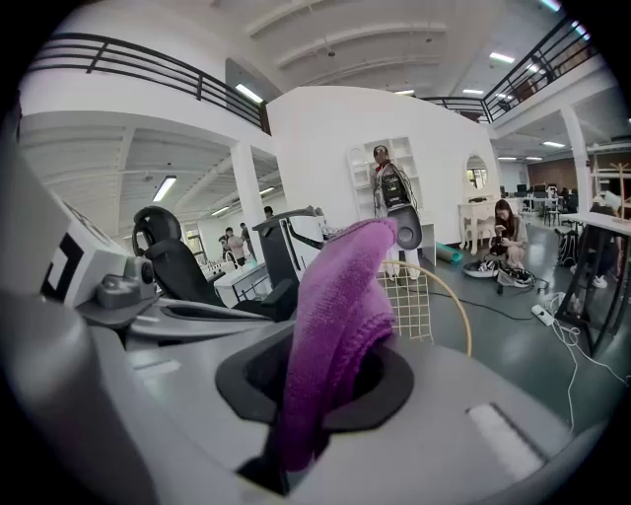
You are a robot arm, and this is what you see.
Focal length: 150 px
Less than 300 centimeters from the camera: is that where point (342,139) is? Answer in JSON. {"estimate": true}
